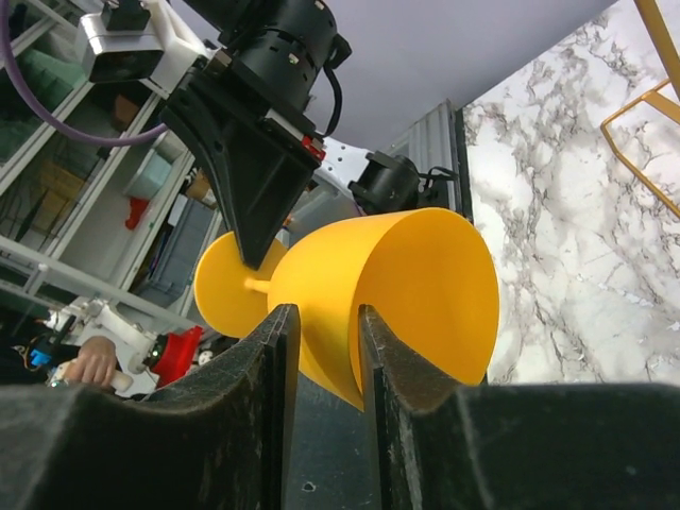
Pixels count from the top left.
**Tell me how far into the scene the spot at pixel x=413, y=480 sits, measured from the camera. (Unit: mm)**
51 mm

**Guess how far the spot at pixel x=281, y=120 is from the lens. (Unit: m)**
0.272 m

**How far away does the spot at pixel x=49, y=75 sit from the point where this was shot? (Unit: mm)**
2127 mm

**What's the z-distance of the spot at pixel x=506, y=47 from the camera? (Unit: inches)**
27.3 in

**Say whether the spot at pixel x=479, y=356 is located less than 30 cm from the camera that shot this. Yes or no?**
yes

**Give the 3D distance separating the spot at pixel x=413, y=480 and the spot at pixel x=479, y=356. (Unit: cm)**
14.7 cm

